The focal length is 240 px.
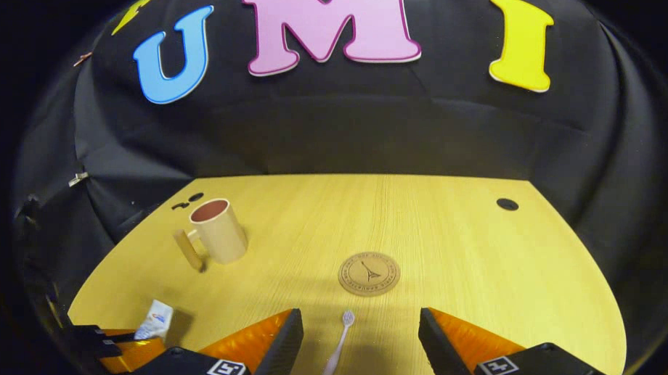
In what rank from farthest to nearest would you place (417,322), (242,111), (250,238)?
(242,111), (250,238), (417,322)

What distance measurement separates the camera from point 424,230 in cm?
37.7

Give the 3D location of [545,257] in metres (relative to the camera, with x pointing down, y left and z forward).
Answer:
(0.124, -0.362, 0.258)

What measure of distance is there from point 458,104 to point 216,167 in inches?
26.97

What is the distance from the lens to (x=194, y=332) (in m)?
0.22

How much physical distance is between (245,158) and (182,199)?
246 millimetres

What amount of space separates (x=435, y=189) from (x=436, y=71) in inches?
11.87

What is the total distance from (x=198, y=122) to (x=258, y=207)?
0.34 metres

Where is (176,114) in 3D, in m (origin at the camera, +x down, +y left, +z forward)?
(-0.256, 0.460, 0.535)

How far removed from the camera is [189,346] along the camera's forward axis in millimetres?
196

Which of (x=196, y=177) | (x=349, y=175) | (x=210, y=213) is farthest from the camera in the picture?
(x=196, y=177)

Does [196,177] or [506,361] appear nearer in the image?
[506,361]

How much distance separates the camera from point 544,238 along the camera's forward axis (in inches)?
11.73

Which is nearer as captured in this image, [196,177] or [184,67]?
[184,67]

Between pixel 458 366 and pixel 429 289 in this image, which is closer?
pixel 458 366

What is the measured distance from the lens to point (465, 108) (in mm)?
428

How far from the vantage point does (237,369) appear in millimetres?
60

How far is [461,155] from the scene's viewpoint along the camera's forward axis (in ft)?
1.65

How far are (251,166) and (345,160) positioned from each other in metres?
0.27

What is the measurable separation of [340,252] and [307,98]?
37.1cm

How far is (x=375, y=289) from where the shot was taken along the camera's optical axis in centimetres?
27.8

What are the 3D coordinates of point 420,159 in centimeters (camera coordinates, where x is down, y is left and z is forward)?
(-8.2, -20.8, 53.6)

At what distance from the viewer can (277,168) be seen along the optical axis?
0.64 metres
